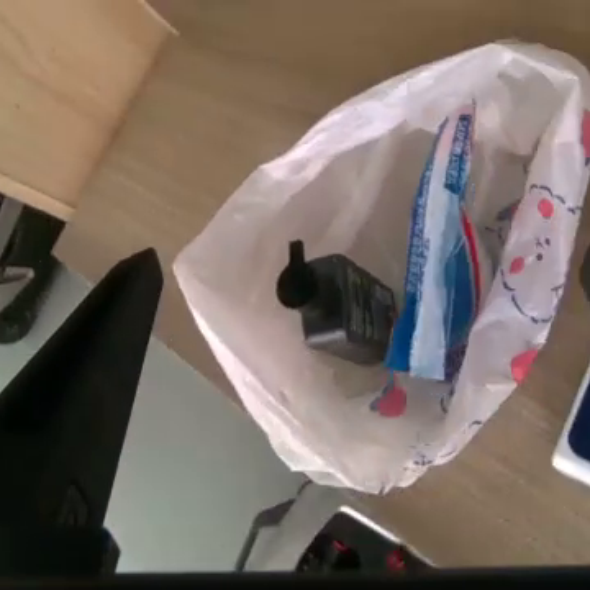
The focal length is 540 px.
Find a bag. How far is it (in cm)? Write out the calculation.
Pixel: (363, 425)
Endpoints: (322, 120), (522, 378)
Apparent size = sqrt((522 - 322)^2 + (378 - 120)^2) = 326 px
True size ≈ 21.9 cm
Distance from the camera = focal length * true size / apparent size = 540 * 21.9 / 326 = 36.3 cm
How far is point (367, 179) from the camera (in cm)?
45.2
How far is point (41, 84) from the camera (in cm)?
62.5
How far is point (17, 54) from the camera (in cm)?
59.3
